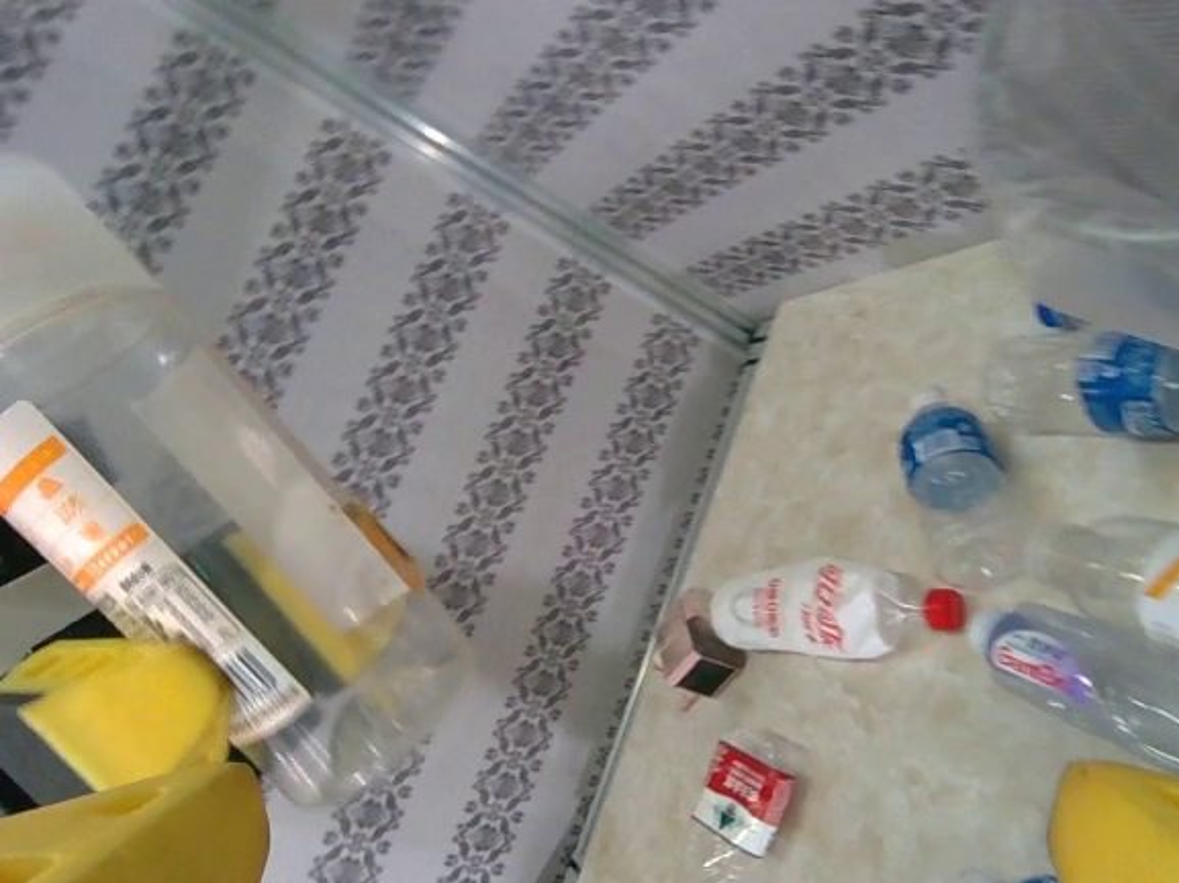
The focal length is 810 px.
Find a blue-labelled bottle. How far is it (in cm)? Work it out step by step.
Pixel: (973, 530)
Edge pixels: (915, 502), (1004, 473)
Size in the image = √((1004 − 915)² + (502 − 473)²) = 94 px
Real size ≈ 6.3 cm
Depth = focal length × real size ÷ size in the image = 810 × 6.3 ÷ 94 = 54.3 cm
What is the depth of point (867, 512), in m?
0.681
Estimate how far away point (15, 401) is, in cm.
16.9
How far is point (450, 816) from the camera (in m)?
0.866
